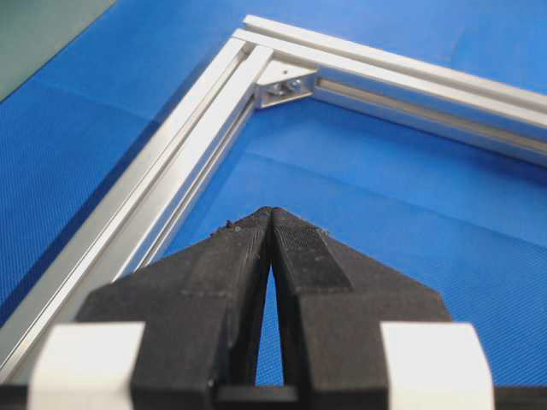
Point (67, 51) and point (461, 389): which is further from the camera?
(1) point (461, 389)
(2) point (67, 51)
=> 2
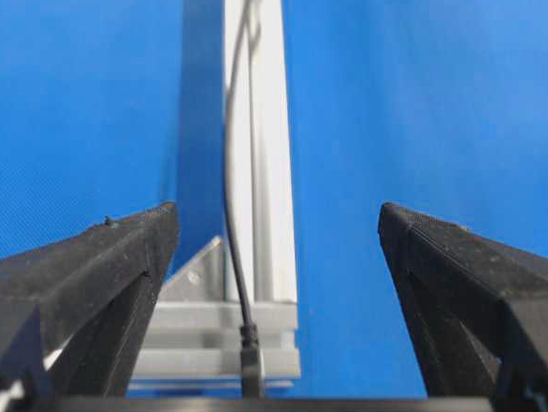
Point (346, 335) and point (138, 75): which is further from the camera?
(1) point (346, 335)
(2) point (138, 75)
=> 2
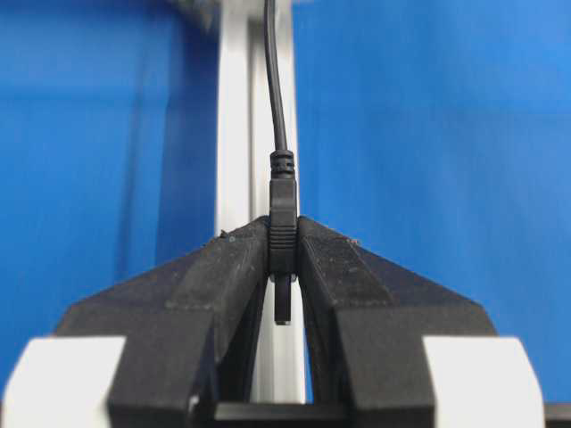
Point (124, 73) and point (298, 332): which is further from the camera?
(1) point (298, 332)
(2) point (124, 73)
=> 2
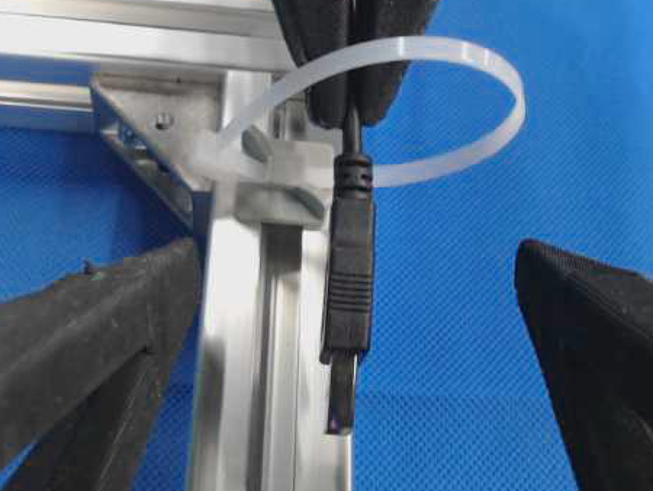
Point (315, 459) and point (140, 16): which is further from the camera?
(1) point (140, 16)
(2) point (315, 459)
=> 1
